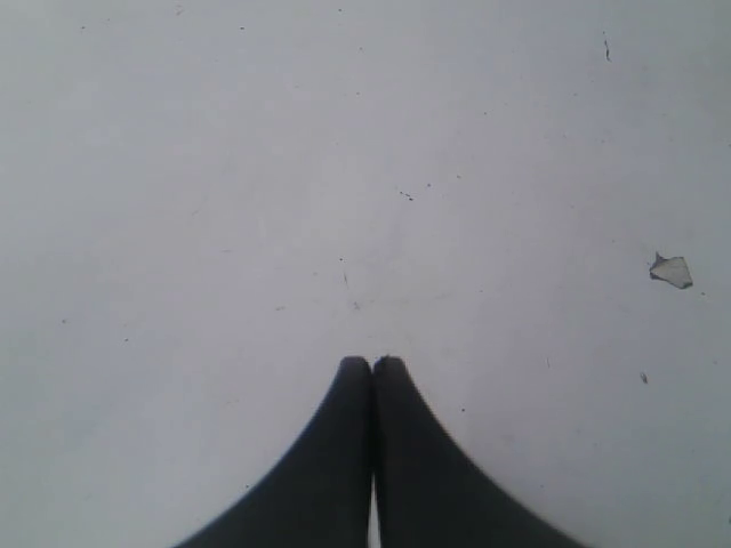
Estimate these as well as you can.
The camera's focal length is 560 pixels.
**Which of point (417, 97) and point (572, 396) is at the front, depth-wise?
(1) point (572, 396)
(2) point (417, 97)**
1

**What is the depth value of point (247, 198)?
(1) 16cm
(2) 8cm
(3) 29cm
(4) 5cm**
3

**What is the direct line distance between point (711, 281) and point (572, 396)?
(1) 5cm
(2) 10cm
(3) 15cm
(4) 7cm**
2

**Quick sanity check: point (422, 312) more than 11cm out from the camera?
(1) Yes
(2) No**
1

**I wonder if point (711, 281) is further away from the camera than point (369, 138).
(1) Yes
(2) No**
2

